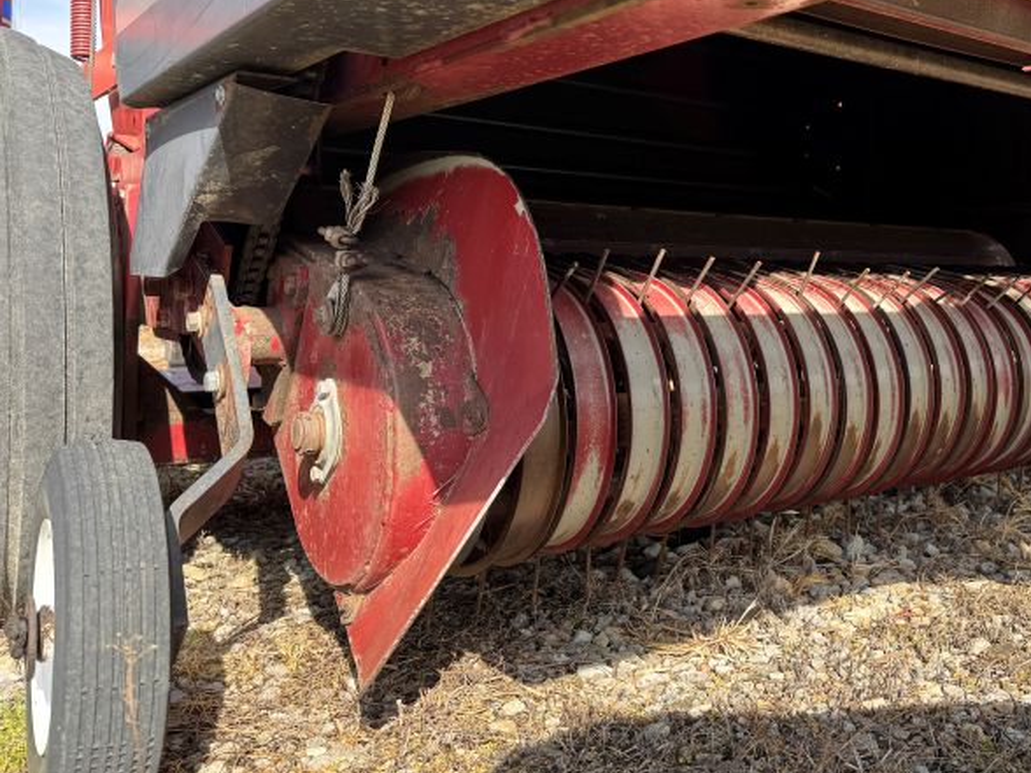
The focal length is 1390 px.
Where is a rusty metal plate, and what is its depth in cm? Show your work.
Position in the image: (490, 377)
Opposite edges: (369, 682), (484, 162)
Size in pixels = sqrt((484 - 369)^2 + (682 - 162)^2) = 533 px
Actual size: about 63.8 cm
Distance = focal length * actual size / size in pixels = 1390 * 63.8 / 533 = 166.4 cm
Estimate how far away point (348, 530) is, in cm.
173.4
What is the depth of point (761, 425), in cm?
204.1
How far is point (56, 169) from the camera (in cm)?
182.8
